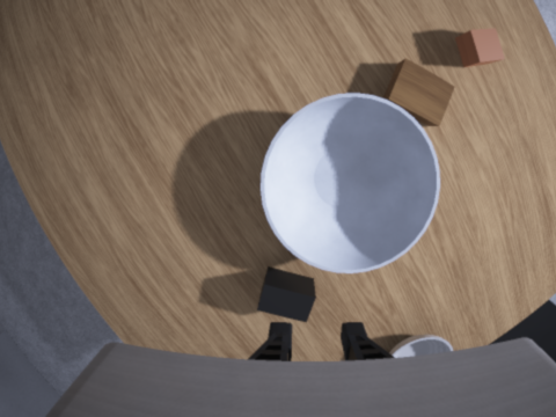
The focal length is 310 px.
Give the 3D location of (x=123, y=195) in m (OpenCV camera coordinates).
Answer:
(-0.168, -0.014, 0.307)

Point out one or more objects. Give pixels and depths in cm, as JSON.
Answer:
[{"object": "block", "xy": [287, 294], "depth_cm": 27.9}, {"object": "bowl", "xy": [350, 183], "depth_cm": 28.7}]

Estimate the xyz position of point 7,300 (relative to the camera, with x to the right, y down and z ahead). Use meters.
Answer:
(-1.431, 0.475, 1.136)

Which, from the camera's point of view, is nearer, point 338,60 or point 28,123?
point 338,60

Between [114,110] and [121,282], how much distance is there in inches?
7.78

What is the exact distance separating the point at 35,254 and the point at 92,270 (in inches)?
42.98

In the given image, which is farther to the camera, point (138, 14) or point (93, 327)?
point (93, 327)

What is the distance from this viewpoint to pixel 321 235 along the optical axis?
0.284 metres

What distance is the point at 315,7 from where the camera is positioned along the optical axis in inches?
9.85

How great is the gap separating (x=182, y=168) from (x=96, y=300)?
21.9cm

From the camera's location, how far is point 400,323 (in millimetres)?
327

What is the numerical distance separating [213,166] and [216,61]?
102 millimetres

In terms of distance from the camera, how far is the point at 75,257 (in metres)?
0.331

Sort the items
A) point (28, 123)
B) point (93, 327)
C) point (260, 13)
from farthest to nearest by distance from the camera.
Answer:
point (93, 327)
point (28, 123)
point (260, 13)

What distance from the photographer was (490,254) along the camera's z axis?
30.0cm

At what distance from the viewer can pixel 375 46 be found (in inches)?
10.09

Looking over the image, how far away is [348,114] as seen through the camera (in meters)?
0.251

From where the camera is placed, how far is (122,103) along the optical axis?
283 millimetres
